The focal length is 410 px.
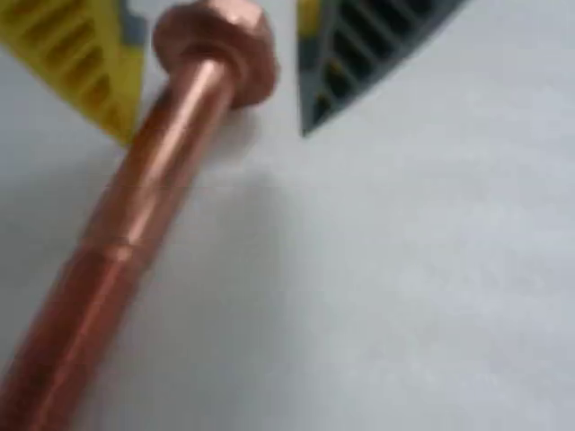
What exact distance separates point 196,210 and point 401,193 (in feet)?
0.23

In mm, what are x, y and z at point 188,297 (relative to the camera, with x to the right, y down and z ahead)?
(-35, 34, 160)

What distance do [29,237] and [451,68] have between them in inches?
5.84

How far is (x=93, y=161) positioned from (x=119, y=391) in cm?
11.4

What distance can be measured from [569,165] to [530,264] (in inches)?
1.56

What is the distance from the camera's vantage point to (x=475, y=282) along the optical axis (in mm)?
155

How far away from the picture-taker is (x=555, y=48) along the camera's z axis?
0.11 metres

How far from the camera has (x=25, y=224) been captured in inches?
5.59

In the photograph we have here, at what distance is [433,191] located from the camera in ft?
0.44

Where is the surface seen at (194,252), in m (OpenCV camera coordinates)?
(-0.030, 0.015, 0.148)

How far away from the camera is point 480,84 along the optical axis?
118mm

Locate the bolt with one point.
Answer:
(163, 179)

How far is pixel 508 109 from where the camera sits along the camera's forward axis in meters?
0.12

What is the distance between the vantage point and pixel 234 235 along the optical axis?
5.70 inches

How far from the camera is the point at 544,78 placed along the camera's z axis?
0.383 ft
